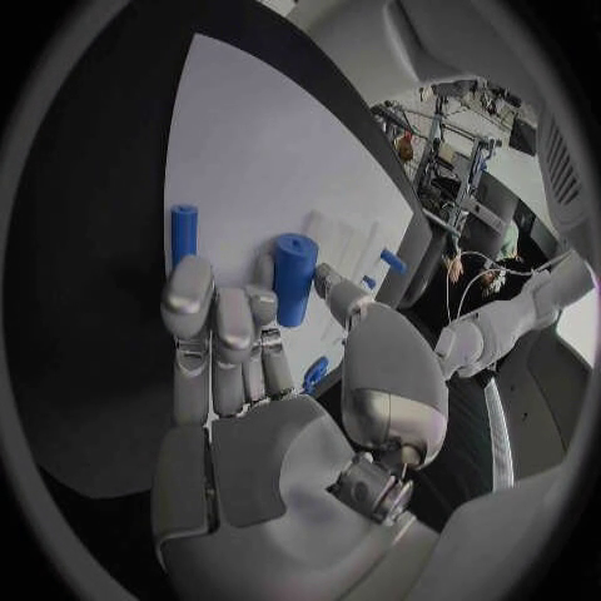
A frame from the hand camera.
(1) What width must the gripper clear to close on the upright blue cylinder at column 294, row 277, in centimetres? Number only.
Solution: 3.0
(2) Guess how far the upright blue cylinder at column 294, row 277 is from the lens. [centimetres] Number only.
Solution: 12.6
